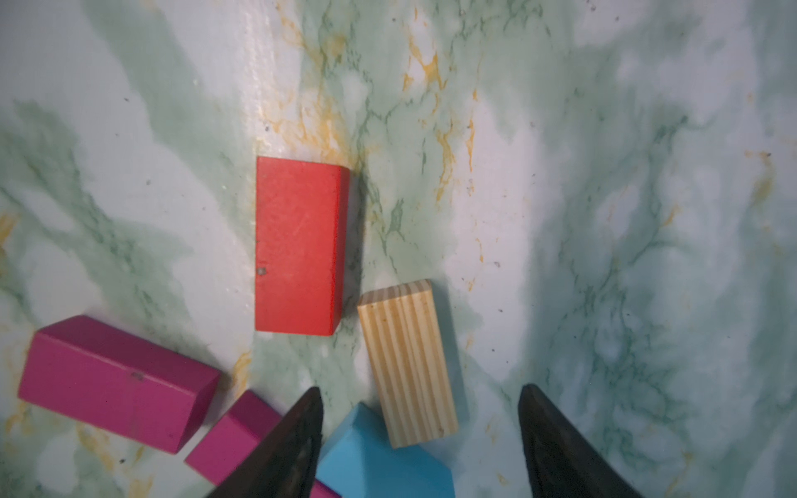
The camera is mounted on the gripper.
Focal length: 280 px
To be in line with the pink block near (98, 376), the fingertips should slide 0.12 meters to the left.
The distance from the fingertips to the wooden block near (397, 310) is 0.03 meters.
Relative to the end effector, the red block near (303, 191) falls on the left.
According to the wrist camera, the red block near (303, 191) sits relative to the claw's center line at 0.06 meters up.
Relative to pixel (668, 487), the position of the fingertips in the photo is higher.
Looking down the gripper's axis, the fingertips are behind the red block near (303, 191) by 0.03 meters.
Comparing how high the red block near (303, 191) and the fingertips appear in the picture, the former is higher.
